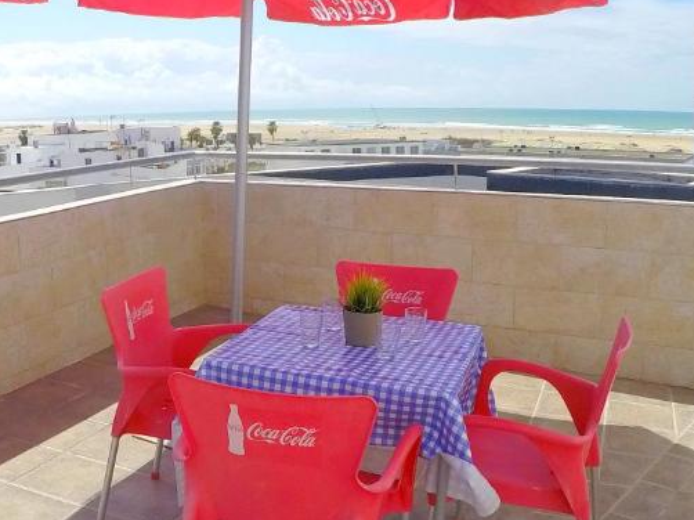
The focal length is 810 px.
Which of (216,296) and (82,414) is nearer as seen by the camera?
(82,414)

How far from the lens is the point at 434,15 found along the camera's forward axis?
3872 mm

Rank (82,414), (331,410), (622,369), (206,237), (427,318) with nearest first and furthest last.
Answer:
(331,410), (427,318), (82,414), (622,369), (206,237)

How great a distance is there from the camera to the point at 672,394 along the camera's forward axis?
473cm

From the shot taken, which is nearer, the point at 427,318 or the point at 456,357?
the point at 456,357

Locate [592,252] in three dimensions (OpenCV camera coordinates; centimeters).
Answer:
(139, -4, 492)

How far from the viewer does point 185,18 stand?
4275 millimetres

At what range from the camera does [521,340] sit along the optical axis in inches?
201

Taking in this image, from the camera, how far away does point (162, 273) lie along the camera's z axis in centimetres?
325

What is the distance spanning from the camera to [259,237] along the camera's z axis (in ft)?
18.5

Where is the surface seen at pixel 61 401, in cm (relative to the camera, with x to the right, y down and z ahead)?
(-149, 74, 408)

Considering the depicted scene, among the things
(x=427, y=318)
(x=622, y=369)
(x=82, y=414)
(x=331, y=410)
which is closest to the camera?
(x=331, y=410)

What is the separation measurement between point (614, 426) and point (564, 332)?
899mm

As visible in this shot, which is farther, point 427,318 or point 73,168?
point 73,168

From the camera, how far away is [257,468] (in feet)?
6.70

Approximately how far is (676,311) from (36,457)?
3.52 metres

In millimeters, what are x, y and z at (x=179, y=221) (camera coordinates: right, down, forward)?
(-1190, -269, 5605)

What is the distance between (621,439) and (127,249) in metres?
3.01

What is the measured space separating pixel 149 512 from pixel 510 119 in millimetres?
81507

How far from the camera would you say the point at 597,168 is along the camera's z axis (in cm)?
502

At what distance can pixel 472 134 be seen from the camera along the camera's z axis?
4526 cm

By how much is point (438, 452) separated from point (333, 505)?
454mm

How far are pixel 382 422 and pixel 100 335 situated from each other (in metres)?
2.91
